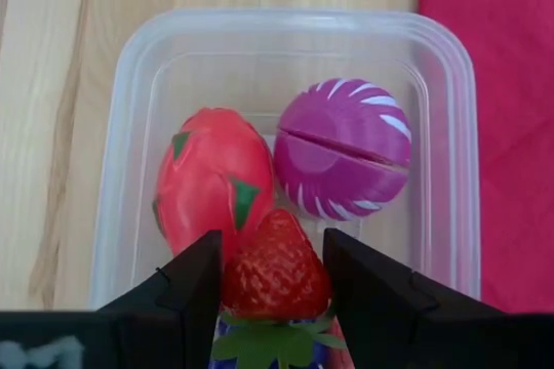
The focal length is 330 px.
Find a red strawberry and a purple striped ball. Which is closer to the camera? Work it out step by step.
Red strawberry: at (276, 280), depth ≈ 8.6 cm
Purple striped ball: at (345, 136), depth ≈ 11.5 cm
Compare the depths: 8.6 < 11.5
Closer to the camera: red strawberry
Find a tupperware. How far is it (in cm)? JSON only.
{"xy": [235, 59], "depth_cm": 17.1}
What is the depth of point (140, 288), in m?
0.066
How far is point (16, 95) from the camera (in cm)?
17.8
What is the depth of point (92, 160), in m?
0.171
